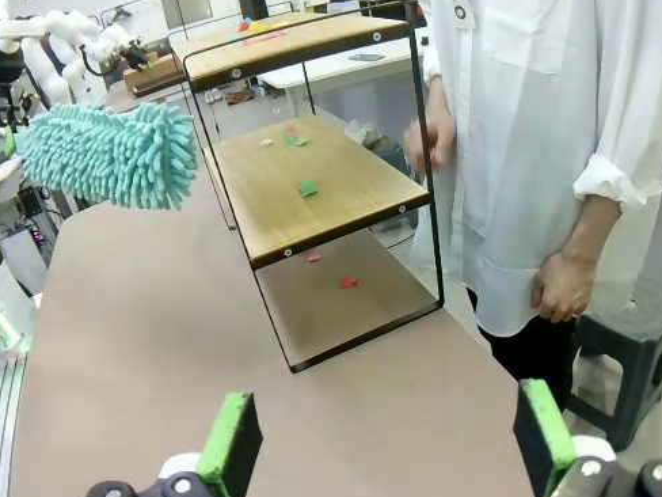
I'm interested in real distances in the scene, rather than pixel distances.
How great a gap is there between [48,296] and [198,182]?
44.0 cm

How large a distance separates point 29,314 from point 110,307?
1.335 ft

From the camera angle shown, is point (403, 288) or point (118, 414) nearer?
point (118, 414)

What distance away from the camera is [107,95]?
258.6cm

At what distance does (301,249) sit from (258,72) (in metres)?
0.179

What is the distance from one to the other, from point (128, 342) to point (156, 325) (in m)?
0.051

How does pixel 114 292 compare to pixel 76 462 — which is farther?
pixel 114 292

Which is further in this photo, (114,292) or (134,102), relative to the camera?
(134,102)

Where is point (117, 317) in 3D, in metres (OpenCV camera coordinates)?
(-0.341, 0.107, 0.723)

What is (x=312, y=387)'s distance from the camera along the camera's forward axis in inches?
20.88

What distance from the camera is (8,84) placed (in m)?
0.587

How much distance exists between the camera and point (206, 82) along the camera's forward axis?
379 mm

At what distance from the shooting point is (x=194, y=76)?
375 millimetres

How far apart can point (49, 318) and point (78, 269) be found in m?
0.149

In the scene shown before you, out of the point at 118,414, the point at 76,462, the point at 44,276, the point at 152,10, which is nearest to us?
the point at 76,462

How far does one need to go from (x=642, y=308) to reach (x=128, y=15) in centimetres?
574.0

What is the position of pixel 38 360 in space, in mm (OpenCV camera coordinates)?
(-468, 174, 668)

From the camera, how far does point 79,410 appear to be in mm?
564

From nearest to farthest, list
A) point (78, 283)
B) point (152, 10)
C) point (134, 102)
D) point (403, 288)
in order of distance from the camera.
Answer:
point (403, 288)
point (78, 283)
point (134, 102)
point (152, 10)

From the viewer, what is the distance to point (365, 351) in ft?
1.845

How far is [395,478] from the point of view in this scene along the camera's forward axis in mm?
413

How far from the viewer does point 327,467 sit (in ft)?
1.443

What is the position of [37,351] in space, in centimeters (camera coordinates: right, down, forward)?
(-48.2, 16.3, 68.7)
